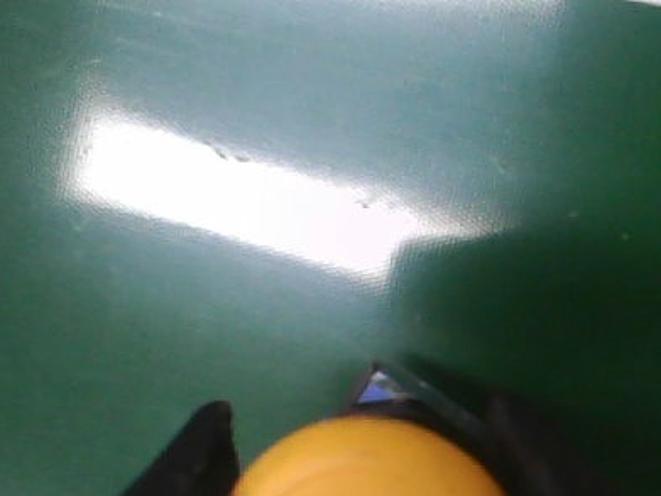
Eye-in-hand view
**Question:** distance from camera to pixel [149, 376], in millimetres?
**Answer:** around 187 millimetres

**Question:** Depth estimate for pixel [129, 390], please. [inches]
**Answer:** around 7 inches

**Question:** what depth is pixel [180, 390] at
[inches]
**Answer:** around 7 inches

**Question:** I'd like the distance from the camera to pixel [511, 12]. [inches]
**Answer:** around 7 inches

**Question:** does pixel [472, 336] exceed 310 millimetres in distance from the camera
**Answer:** no

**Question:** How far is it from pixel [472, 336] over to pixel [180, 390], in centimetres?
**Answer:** around 7 centimetres

